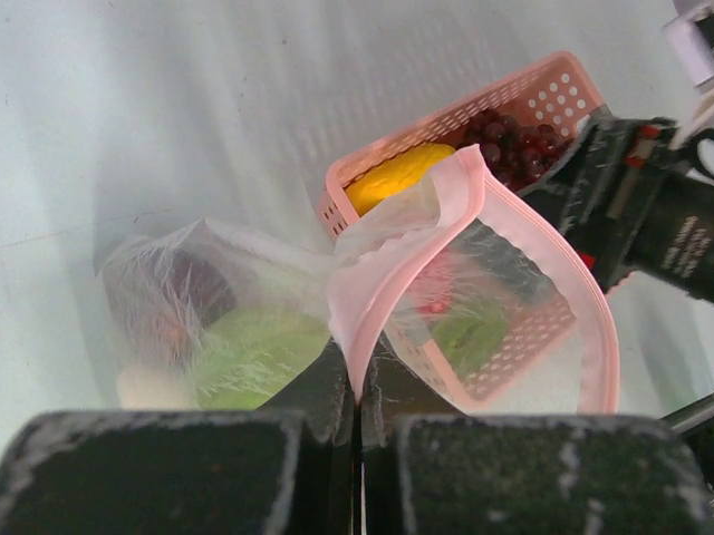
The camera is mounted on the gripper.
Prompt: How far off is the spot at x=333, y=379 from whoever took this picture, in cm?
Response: 9.4 centimeters

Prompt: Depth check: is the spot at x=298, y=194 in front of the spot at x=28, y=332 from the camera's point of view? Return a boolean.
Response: false

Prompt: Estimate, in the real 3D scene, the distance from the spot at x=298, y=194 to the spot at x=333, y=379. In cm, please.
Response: 34.0 centimeters

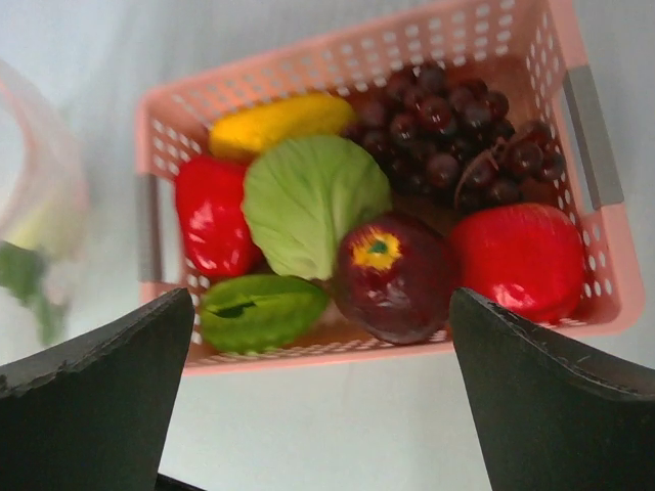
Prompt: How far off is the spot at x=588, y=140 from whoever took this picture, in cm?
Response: 23.4 centimeters

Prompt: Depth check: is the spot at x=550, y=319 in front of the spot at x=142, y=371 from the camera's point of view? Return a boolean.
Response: false

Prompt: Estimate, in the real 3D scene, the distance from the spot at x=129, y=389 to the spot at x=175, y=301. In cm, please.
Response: 3.5 centimeters

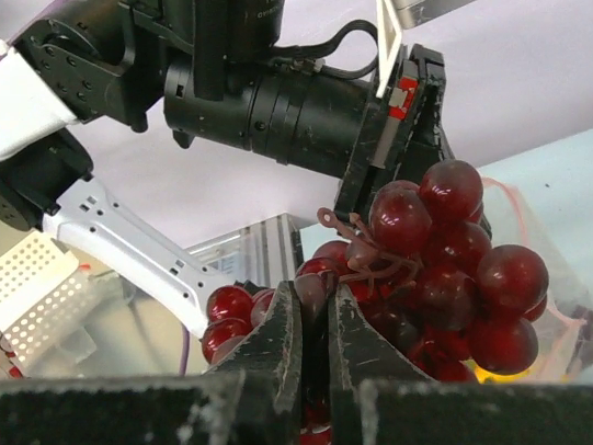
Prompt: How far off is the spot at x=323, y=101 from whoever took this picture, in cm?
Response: 24.0 centimeters

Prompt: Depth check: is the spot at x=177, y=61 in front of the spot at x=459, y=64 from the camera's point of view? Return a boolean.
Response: true

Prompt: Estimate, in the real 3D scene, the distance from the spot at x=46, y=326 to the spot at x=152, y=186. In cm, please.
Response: 26.5 centimeters

